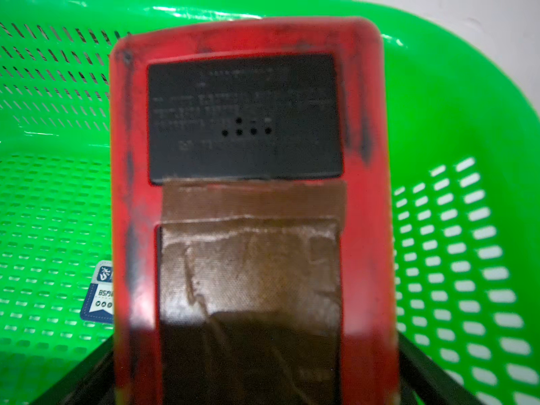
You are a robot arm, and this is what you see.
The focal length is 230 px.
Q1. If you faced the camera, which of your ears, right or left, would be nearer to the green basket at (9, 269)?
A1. Right

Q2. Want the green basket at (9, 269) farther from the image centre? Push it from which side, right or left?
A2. Right

